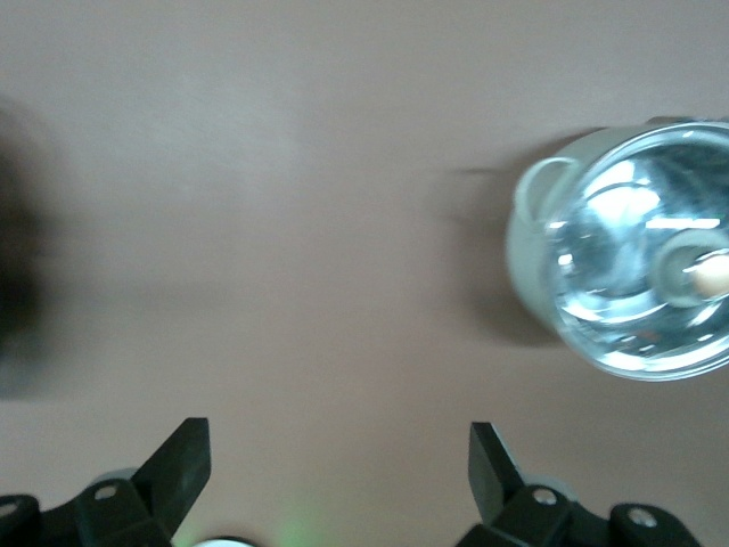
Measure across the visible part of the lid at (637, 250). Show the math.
True size ≈ 22.6 cm
Endpoints: (637, 137), (637, 377)
Size in pixels = 377 - 137 = 240 px
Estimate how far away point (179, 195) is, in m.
0.55
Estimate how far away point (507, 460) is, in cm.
12.3
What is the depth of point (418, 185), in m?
0.53
